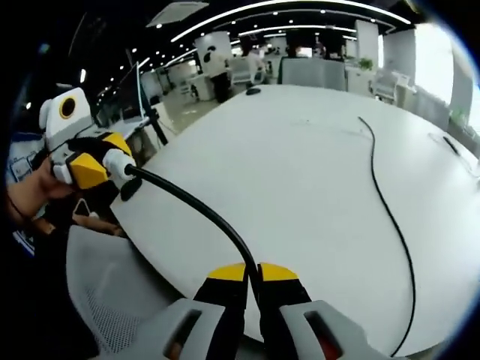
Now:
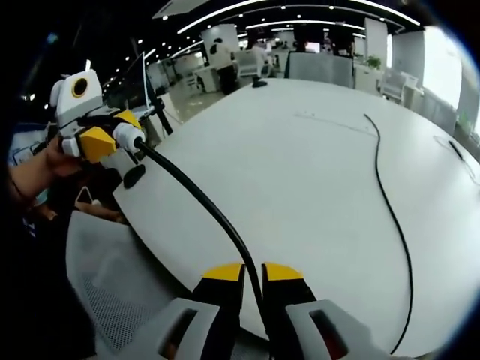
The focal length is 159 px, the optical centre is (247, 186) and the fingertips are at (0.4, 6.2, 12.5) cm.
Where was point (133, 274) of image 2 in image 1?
[133, 286]
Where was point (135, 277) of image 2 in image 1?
[136, 289]
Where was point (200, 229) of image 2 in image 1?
[198, 239]
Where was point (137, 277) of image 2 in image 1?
[138, 289]
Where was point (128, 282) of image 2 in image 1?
[129, 294]
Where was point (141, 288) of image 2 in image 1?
[141, 299]
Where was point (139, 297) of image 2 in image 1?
[140, 309]
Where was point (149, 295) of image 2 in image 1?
[149, 305]
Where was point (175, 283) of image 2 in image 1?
[174, 293]
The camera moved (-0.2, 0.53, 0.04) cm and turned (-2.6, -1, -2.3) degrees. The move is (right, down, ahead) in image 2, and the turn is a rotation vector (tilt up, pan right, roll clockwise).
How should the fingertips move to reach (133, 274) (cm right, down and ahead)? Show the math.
In image 1: (133, 286)
Lens distortion: too large to triangulate
Depth by eye: about 20.1 cm
Right of the camera: about -20.9 cm
Down from the camera: about 16.1 cm
Offset = (right, down, depth) - fingertips = (-20.9, 16.1, 20.1) - (0.4, 6.2, 12.5) = (-21.3, 9.9, 7.6) cm
Would the fingertips close on that exact spot? no
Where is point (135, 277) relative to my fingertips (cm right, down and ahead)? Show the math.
In image 1: (136, 289)
Lens distortion: too large to triangulate
Depth by eye: about 20.1 cm
Right of the camera: about -20.4 cm
Down from the camera: about 16.5 cm
Offset = (right, down, depth) - fingertips = (-20.4, 16.5, 20.1) - (0.4, 6.2, 12.5) = (-20.8, 10.3, 7.6) cm
Would the fingertips close on that exact spot? no
